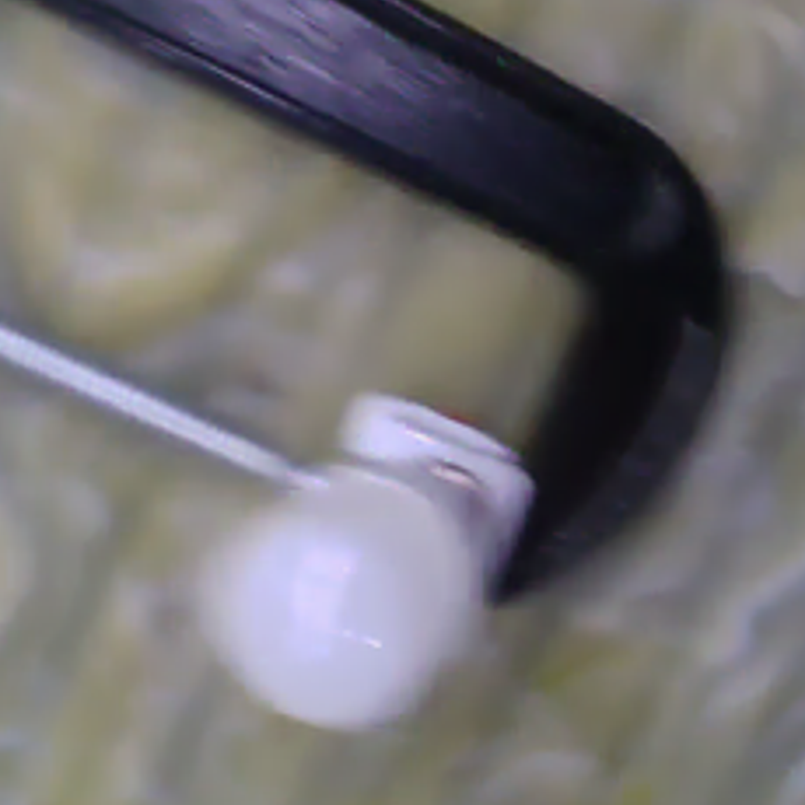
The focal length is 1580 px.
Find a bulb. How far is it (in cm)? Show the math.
Location: (344, 575)
Edge pixels: (254, 690), (440, 504)
Size in pixels = sqrt((440 - 254)^2 + (690 - 504)^2) = 263 px
Physical size: about 5.6 cm
Depth = focal length * physical size / size in pixels = 1580 * 5.6 / 263 = 33.6 cm
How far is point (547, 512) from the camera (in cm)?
43.4
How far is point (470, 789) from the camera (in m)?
0.460
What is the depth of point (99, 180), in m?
0.414
